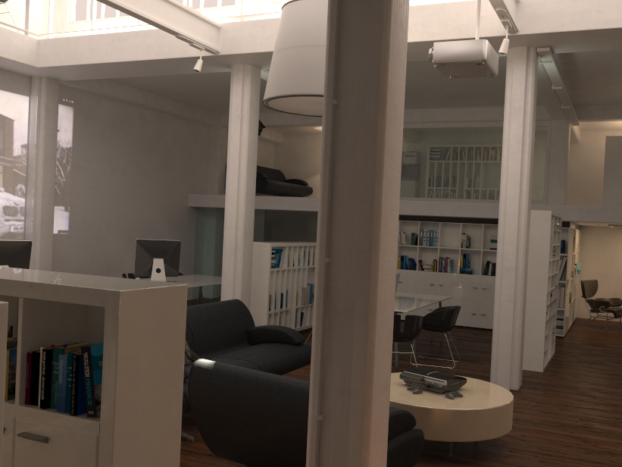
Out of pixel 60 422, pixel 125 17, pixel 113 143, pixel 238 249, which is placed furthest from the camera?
pixel 113 143

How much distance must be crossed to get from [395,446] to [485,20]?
6293 mm

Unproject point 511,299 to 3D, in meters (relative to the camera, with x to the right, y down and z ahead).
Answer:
(2.91, 0.95, 9.68)

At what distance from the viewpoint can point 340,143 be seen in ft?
13.2

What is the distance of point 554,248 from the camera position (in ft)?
39.0

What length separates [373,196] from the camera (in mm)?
3940

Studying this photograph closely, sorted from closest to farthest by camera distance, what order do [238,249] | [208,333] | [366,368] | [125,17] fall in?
[366,368] → [208,333] → [238,249] → [125,17]

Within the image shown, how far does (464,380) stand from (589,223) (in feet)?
32.2

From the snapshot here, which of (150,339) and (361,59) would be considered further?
(361,59)

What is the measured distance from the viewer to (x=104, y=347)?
3.25m

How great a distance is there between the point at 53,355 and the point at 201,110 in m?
15.8

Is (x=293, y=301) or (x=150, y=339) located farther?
(x=293, y=301)

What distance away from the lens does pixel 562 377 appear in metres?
10.7

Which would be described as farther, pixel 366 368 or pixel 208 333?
pixel 208 333

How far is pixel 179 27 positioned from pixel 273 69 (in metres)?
3.28

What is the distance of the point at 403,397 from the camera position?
22.2 feet

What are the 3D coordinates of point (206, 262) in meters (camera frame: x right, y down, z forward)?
(-2.94, 0.82, 19.04)

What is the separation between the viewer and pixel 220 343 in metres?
9.04

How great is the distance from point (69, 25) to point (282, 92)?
853cm

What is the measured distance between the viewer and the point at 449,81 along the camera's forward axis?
13.6 m

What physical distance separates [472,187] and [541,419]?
9.03 m

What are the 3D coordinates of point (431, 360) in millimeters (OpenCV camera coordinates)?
(2118, 2230, 11729)

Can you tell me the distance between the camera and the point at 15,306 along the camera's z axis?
13.5 feet
